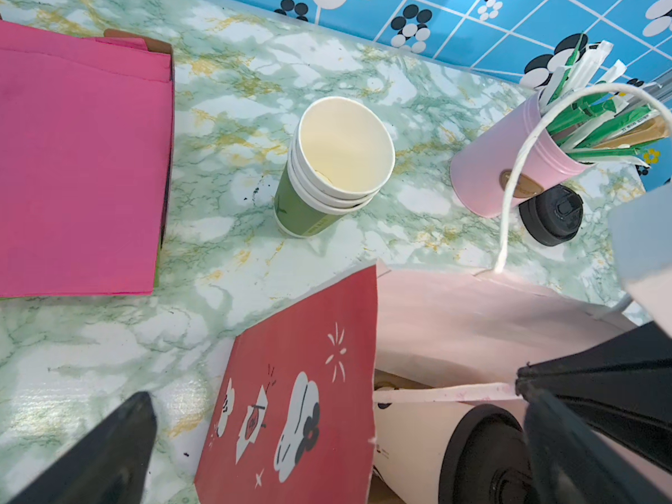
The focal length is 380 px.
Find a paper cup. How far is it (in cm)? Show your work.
Position in the image: (342, 143)
Edges: (300, 119), (387, 180)
Apparent size = √((387 - 300)² + (180 - 119)²) = 106 px
Real size ≈ 9.0 cm
Depth = focal length · real size / apparent size = 380 · 9.0 / 106 = 32.3 cm
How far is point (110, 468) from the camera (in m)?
0.078
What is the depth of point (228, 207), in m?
0.412
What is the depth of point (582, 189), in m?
0.684
